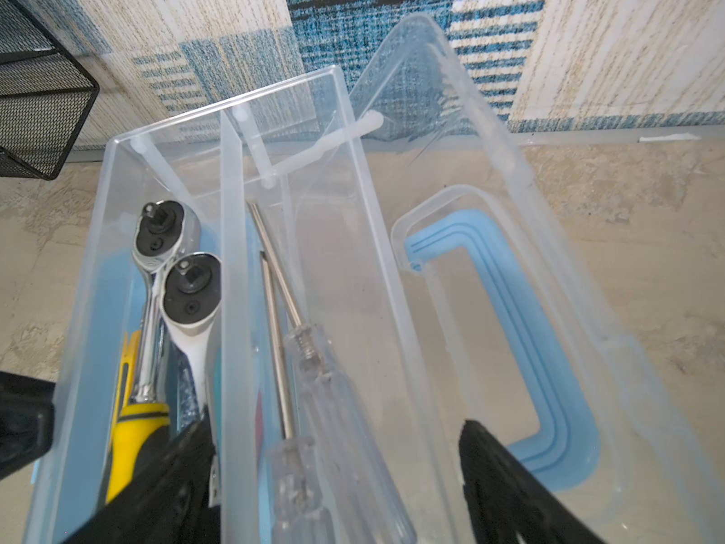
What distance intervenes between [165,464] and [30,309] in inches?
16.13

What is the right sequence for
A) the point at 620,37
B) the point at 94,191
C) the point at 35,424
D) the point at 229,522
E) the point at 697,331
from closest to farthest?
the point at 229,522 < the point at 35,424 < the point at 697,331 < the point at 620,37 < the point at 94,191

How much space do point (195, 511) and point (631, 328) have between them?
0.285 metres

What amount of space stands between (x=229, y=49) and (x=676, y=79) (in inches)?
16.28

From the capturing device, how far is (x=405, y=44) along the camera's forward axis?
0.283m

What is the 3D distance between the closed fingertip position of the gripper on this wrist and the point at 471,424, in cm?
4.3

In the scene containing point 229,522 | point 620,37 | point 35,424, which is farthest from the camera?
point 620,37

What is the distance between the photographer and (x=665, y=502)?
0.199m

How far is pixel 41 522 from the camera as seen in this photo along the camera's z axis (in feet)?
0.278

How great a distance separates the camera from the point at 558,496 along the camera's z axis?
0.204 m

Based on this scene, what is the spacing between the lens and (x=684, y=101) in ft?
1.007

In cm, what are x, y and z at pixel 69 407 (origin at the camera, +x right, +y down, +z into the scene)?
(-11.8, 5.1, 11.3)

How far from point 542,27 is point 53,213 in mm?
584

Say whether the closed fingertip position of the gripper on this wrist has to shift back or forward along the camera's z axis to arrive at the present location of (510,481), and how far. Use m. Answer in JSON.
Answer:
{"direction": "back", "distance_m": 0.020}

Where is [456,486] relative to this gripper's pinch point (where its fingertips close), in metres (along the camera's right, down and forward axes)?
(0.041, 0.018, 0.013)

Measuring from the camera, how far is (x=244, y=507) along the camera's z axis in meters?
0.074

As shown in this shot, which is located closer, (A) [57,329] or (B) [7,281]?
(A) [57,329]

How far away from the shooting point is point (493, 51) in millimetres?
285

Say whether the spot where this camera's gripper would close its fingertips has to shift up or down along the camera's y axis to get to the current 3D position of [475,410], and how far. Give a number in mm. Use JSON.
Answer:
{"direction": "down", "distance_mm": 43}

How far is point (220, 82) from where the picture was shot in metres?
0.332

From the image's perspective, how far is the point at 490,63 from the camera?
0.965 ft

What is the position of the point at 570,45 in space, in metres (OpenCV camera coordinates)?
(0.175, -0.180, 0.275)

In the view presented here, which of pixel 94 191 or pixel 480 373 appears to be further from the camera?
pixel 94 191

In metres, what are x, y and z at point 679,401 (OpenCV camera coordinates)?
(0.202, 0.078, 0.218)

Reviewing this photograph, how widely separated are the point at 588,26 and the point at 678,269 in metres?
0.191

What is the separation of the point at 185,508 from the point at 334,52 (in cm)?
34.0

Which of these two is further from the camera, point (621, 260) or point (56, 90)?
point (56, 90)
